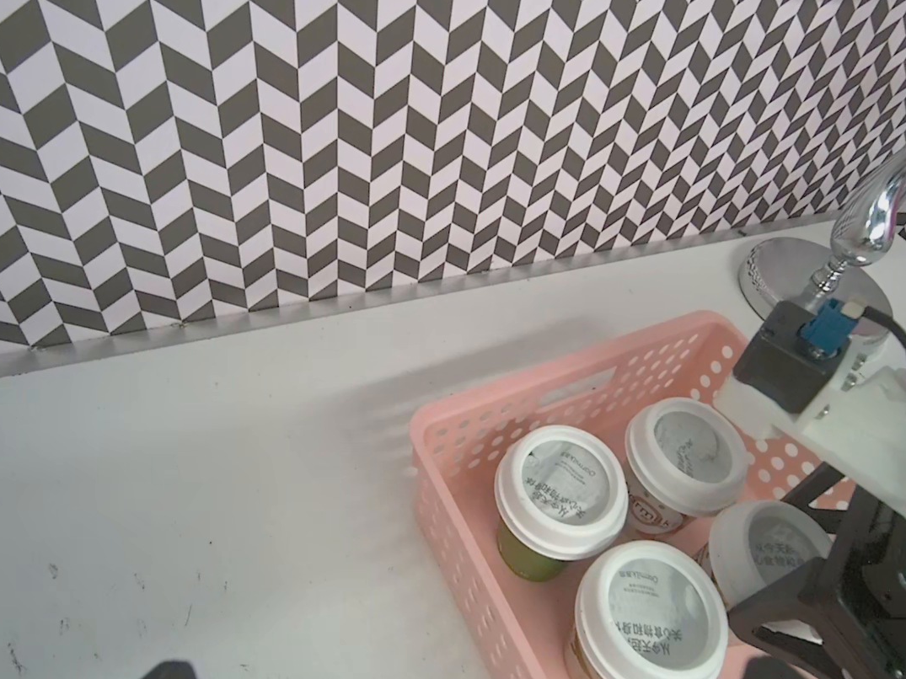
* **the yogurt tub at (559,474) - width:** 6.9 centimetres
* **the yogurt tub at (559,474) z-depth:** 32.0 centimetres
